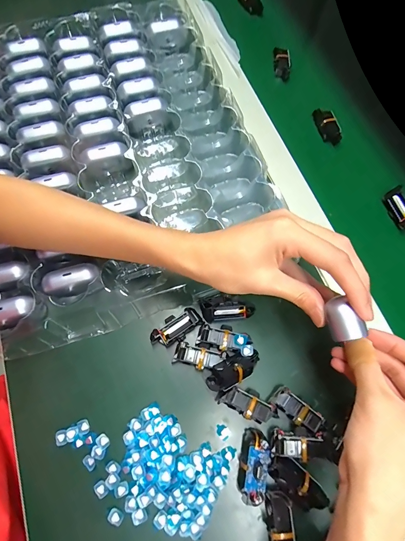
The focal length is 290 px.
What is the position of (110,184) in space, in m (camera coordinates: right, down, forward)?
(-0.117, -0.109, 0.367)

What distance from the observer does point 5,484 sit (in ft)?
0.820

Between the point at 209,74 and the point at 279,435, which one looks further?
the point at 209,74

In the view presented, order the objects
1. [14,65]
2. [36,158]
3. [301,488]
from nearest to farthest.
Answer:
[301,488] < [36,158] < [14,65]

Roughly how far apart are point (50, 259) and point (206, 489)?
26.8 centimetres

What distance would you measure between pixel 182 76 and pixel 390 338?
0.429 metres

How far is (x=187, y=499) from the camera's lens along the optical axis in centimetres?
25.6

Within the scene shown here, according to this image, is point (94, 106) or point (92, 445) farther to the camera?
point (94, 106)

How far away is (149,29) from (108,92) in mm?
140

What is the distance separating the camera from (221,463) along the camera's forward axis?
0.879 ft

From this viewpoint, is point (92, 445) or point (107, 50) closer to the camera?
point (92, 445)

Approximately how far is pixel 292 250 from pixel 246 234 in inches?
1.43

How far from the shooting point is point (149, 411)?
0.908 ft

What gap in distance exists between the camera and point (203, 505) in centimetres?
25.7

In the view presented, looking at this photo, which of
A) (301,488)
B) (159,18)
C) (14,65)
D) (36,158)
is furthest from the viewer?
(159,18)

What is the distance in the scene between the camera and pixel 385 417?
0.644 feet

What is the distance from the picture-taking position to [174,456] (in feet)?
0.874

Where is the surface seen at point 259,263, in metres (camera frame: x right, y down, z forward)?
(0.043, -0.006, 0.219)

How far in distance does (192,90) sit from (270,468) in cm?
46.9

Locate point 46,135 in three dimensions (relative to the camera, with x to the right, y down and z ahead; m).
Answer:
(-0.193, -0.166, 0.357)

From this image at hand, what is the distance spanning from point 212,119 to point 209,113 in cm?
1.2

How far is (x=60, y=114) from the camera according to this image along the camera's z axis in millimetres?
363

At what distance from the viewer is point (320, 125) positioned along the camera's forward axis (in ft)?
1.314
